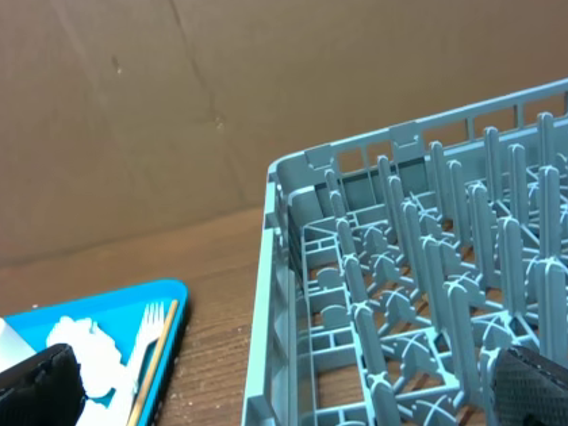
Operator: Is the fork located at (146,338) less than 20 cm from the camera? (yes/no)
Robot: no
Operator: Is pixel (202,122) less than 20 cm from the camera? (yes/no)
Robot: no
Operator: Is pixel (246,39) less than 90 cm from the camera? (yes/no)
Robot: yes
